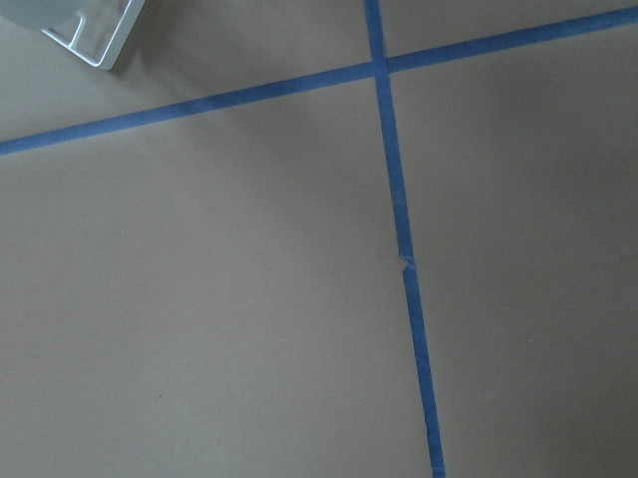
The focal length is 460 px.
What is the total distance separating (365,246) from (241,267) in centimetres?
9.4

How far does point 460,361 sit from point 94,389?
296mm

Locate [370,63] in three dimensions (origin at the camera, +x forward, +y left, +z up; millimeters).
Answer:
(310, -34, 120)

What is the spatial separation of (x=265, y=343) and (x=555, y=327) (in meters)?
0.210

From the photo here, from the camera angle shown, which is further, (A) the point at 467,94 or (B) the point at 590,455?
(B) the point at 590,455

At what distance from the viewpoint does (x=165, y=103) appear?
0.334 metres

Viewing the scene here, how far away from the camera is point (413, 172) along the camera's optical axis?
0.319 metres

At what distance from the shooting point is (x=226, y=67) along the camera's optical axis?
32.3cm

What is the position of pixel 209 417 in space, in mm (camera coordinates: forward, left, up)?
(376, 89, -143)

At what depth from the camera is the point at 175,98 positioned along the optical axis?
33.2 centimetres

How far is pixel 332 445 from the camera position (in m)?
0.365

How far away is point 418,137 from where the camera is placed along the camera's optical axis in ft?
1.033

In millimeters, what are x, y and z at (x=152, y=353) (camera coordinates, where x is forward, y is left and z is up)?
(372, 134, -89)

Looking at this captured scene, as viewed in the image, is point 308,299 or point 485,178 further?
point 308,299

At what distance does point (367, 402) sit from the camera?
0.355m

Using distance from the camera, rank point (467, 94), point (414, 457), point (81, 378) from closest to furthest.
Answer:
1. point (467, 94)
2. point (414, 457)
3. point (81, 378)

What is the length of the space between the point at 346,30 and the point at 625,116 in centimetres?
18.8

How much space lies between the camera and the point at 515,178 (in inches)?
12.24

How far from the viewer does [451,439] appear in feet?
1.150

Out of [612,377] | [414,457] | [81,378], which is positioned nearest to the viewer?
[612,377]

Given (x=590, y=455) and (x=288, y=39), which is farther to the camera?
(x=590, y=455)

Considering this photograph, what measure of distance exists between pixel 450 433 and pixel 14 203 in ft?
1.255

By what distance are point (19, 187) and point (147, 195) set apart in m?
0.107
